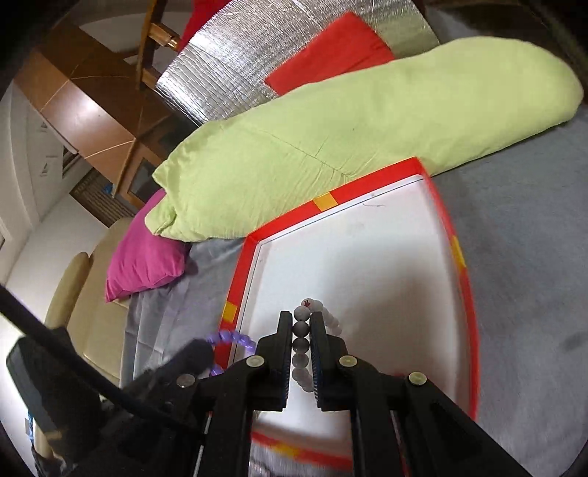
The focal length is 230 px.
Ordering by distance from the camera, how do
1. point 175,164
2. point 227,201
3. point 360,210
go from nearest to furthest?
point 360,210 < point 227,201 < point 175,164

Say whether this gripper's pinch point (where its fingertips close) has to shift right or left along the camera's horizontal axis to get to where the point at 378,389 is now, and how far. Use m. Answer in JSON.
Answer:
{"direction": "right", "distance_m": 0.025}

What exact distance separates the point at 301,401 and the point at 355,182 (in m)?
0.23

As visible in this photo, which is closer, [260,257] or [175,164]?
[260,257]

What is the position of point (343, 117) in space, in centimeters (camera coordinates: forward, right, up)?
(21.6, 5.1, 16.0)

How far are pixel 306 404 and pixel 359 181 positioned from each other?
0.765 ft

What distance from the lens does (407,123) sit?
186 mm

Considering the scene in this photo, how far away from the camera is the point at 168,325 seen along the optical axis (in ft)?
1.62

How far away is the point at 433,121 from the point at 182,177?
0.42 metres

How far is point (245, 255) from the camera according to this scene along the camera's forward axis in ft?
1.09

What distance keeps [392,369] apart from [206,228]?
1.137 ft

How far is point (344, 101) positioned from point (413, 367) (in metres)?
0.27

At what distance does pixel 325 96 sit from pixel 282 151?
0.301 feet

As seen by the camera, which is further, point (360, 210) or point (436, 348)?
point (360, 210)

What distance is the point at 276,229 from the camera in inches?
12.81

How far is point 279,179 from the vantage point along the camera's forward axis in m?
0.28

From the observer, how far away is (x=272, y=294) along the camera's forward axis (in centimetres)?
27.6

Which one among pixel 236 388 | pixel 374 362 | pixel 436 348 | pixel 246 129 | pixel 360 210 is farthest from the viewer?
pixel 246 129

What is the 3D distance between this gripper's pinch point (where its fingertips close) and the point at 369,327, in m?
0.07

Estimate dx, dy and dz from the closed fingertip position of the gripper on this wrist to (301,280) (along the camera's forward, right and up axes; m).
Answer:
(0.124, 0.003, 0.012)

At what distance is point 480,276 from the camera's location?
13.1cm

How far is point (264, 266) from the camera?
32.1 cm

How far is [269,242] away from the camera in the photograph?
0.34 m

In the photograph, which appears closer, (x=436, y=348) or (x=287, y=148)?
(x=436, y=348)

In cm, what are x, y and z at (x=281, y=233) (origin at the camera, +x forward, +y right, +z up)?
(32.7, -2.4, 3.7)

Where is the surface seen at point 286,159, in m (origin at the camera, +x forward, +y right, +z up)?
(0.261, -0.014, 0.123)

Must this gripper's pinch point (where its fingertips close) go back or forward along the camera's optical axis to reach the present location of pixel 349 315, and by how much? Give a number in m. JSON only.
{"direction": "forward", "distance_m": 0.058}
